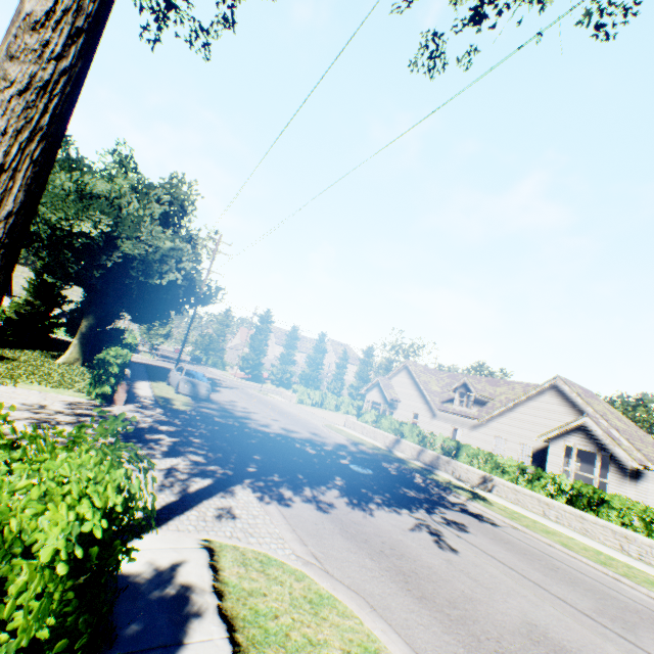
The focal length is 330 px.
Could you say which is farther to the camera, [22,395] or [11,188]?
[22,395]

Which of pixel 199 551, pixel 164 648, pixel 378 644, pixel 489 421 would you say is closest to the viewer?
pixel 164 648

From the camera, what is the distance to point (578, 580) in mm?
8055

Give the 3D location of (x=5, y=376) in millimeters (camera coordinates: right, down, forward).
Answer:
(-12477, 1924, 12695)

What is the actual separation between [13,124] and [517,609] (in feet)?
31.0

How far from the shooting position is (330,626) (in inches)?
163

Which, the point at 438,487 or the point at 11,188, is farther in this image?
the point at 438,487

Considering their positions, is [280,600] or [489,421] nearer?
[280,600]

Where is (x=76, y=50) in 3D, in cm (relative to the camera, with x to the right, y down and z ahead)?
(-196, -216, 256)

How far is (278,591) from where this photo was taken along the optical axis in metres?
4.55

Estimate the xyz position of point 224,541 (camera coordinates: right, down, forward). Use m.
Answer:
(-1.70, 3.55, 5.42)

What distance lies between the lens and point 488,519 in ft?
37.0

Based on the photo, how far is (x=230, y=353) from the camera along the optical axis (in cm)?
7531

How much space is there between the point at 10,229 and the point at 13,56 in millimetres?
1217

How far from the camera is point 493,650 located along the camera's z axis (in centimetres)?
470

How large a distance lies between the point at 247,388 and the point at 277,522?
106ft

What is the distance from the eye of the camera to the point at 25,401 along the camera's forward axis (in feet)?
34.3

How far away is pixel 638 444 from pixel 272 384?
45146 millimetres

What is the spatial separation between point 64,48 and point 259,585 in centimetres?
619

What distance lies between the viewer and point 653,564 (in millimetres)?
10656

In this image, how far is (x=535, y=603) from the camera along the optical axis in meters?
6.35

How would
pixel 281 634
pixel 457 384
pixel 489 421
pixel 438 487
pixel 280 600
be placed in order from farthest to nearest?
1. pixel 457 384
2. pixel 489 421
3. pixel 438 487
4. pixel 280 600
5. pixel 281 634

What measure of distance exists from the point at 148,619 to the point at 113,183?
903 inches
